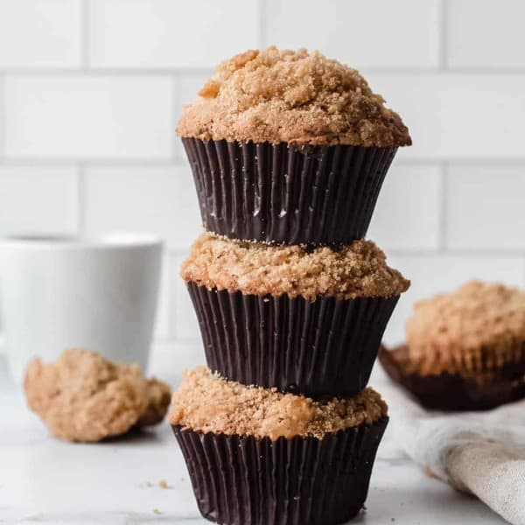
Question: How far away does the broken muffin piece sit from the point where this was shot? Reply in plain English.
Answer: It's about 62.9 cm away.

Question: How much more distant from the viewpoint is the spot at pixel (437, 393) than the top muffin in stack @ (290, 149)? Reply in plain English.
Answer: The spot at pixel (437, 393) sits 16.8 cm further back.

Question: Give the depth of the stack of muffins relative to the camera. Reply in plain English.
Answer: 51.1 cm, roughly.

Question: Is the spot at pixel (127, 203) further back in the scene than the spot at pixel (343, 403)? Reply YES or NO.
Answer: YES

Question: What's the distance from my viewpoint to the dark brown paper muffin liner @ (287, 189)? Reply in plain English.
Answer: The dark brown paper muffin liner @ (287, 189) sits about 51.2 cm away.

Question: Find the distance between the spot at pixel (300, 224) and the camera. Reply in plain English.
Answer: Maybe 51.6 cm.

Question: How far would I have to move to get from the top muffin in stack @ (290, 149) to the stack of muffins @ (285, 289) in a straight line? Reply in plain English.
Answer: I'd say 4.6 cm.

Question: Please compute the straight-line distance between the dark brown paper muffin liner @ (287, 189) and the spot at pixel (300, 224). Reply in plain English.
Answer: About 1.3 cm apart.

